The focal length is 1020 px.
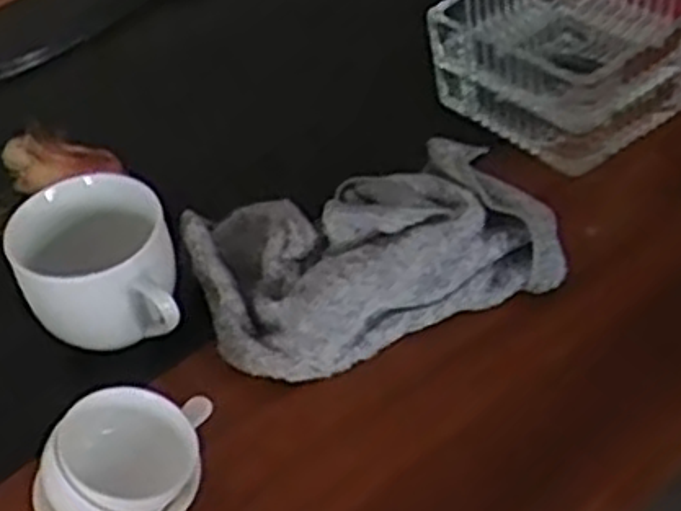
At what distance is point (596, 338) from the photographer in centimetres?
51.5

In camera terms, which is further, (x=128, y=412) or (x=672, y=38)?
(x=672, y=38)

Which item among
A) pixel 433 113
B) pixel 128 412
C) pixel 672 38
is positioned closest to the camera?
pixel 128 412

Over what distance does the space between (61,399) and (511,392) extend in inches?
8.70

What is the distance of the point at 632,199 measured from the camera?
1.845ft

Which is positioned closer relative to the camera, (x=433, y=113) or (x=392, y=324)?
(x=392, y=324)

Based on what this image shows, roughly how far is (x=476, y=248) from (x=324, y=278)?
79 millimetres

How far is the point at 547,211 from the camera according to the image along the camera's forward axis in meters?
0.523

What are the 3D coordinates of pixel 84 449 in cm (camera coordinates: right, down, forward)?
(-10.5, 7.9, 41.0)

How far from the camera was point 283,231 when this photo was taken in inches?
20.02

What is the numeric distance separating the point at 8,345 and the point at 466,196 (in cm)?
24.8

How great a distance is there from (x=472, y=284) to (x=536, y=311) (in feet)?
0.120

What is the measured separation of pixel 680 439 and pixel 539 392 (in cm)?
7.4

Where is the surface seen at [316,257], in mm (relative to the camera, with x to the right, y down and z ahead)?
(-12, 1, 506)

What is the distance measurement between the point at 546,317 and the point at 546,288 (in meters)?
0.016

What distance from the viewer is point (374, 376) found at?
0.478m

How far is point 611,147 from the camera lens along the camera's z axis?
1.904 feet

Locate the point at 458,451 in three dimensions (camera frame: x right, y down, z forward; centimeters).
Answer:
(5.5, 9.2, 47.3)

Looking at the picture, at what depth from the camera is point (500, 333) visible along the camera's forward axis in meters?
0.503

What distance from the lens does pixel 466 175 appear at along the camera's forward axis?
528 millimetres

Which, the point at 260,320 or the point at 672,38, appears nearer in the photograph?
the point at 260,320

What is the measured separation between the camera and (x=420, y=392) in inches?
18.92

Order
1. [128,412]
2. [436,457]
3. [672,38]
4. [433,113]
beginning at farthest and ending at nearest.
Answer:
1. [433,113]
2. [672,38]
3. [436,457]
4. [128,412]
